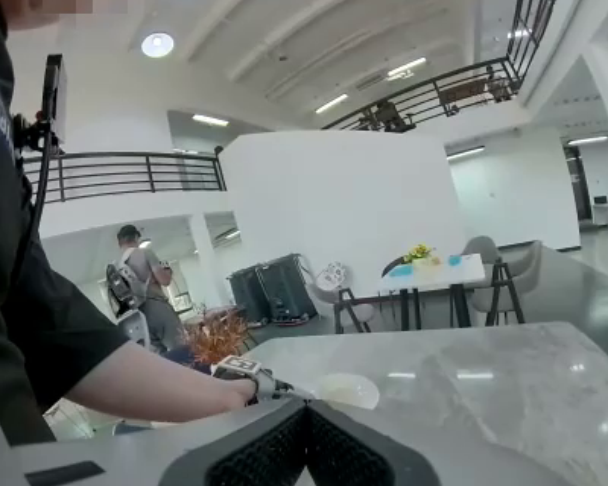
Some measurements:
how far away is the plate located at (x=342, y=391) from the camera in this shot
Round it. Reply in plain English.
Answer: In camera coordinates, the plate located at (x=342, y=391) has a depth of 0.4 meters.
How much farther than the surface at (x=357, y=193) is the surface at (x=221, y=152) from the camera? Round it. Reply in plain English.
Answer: The surface at (x=221, y=152) is farther from the camera than the surface at (x=357, y=193) by 1.6 meters.
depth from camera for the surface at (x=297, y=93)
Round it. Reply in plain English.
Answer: The surface at (x=297, y=93) has a depth from the camera of 7.0 meters.
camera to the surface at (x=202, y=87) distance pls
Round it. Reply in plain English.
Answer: From where the picture was taken, the surface at (x=202, y=87) is about 5.1 meters away.
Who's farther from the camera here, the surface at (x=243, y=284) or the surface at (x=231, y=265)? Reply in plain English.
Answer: Of the pair the surface at (x=243, y=284) and the surface at (x=231, y=265), the one farther out is the surface at (x=231, y=265).
